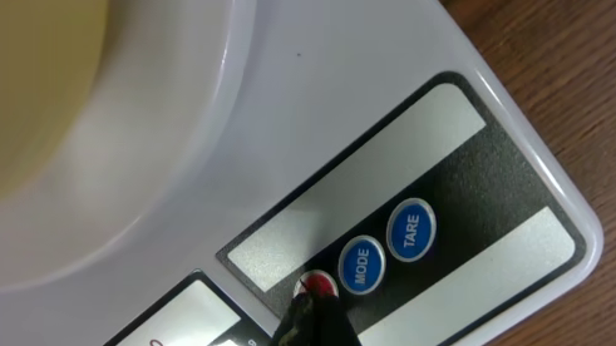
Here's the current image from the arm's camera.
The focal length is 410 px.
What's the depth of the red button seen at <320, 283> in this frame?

9.9 centimeters or so.

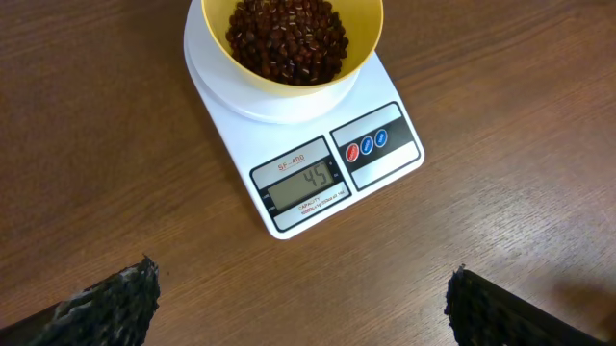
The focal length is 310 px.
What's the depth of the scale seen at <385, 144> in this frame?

26.9 centimeters or so.

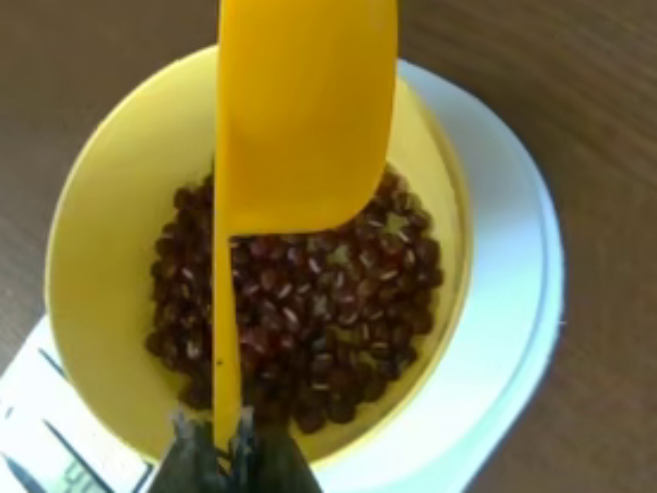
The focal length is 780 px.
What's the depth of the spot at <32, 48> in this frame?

35.5 centimeters or so.

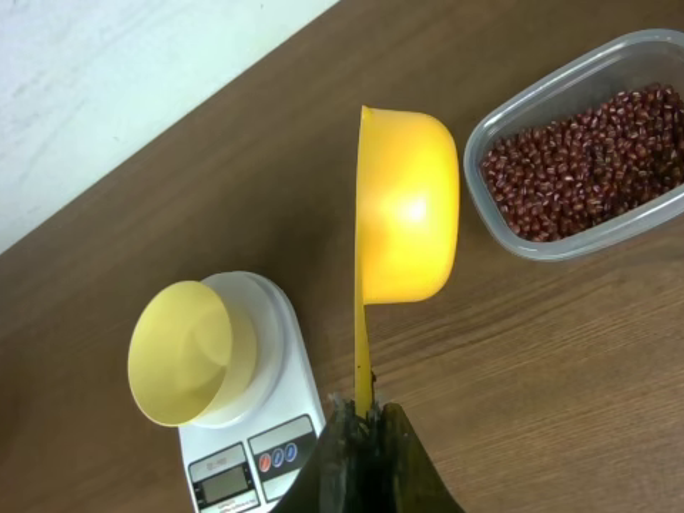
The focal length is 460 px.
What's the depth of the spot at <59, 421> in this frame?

58.8 centimeters or so.

